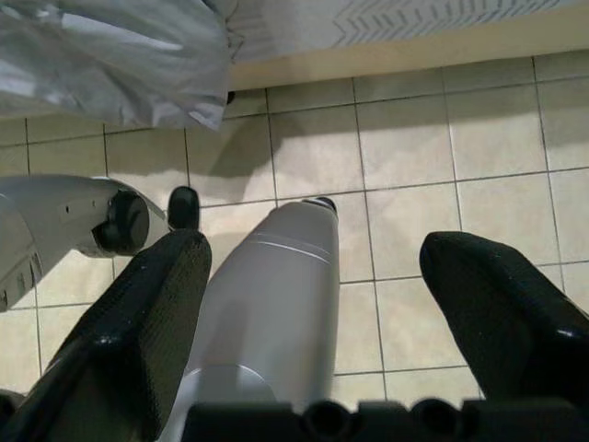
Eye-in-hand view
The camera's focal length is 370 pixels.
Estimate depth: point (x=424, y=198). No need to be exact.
It's about 72 cm away.
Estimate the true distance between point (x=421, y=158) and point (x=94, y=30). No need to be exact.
The distance is about 57 cm.
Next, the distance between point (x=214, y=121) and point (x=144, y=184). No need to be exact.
About 33 cm apart.
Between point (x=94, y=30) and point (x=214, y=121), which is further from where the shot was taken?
It's point (x=214, y=121).
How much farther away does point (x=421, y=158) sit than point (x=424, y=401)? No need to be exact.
Around 66 cm deeper.
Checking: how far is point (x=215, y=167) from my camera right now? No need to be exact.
74 cm.
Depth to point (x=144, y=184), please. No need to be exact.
74 cm from the camera.
